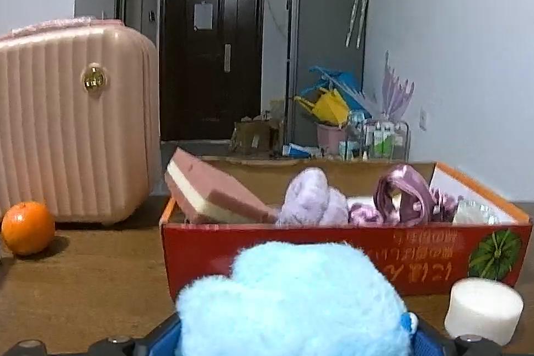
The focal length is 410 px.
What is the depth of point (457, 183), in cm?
49.2
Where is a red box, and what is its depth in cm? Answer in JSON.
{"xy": [225, 244], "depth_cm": 31.3}
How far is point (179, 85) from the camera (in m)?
4.525
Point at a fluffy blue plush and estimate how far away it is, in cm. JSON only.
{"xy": [294, 340], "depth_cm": 11.5}
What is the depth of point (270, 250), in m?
0.154
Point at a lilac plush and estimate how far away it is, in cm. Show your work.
Position in the image: (313, 199)
Endpoints: (284, 197), (345, 197)
Apparent size = 345 − 284 = 61 px
Actual size ≈ 5.8 cm
Depth = focal length × actual size ÷ apparent size = 410 × 5.8 ÷ 61 = 39.0 cm
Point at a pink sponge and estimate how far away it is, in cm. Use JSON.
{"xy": [211, 194], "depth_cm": 30.2}
